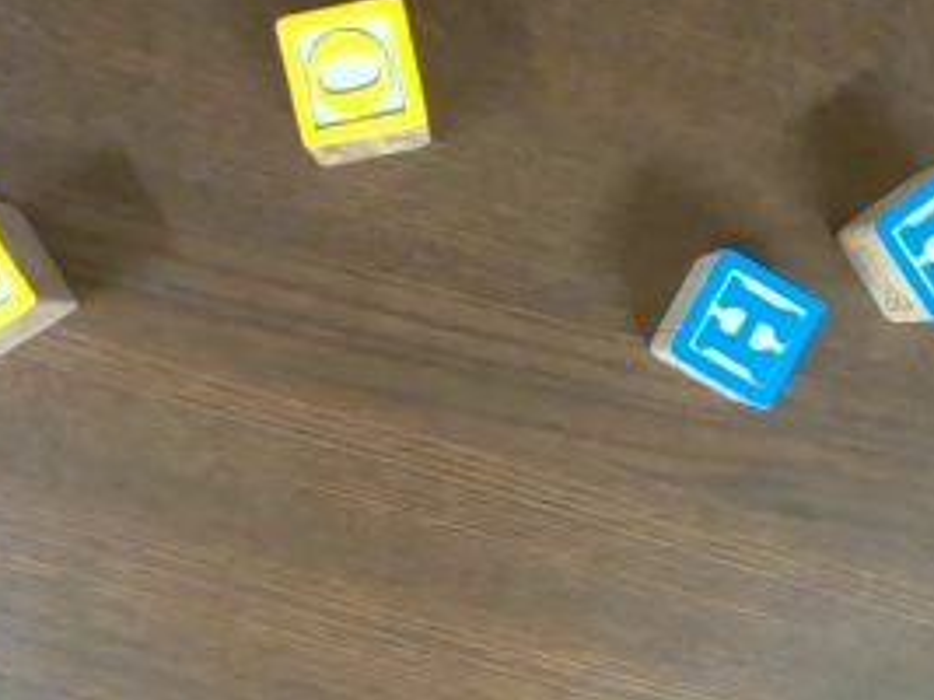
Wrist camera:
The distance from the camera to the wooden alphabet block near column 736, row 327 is 11.0 inches.
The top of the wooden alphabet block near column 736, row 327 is 1.2 inches above the table.
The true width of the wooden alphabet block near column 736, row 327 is 1.3 inches.
